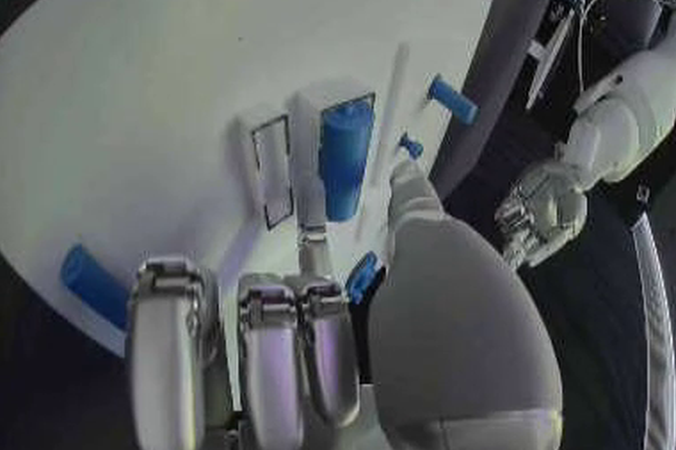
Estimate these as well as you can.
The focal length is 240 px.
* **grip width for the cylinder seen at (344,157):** 2.5 cm
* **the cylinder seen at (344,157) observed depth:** 12.4 cm
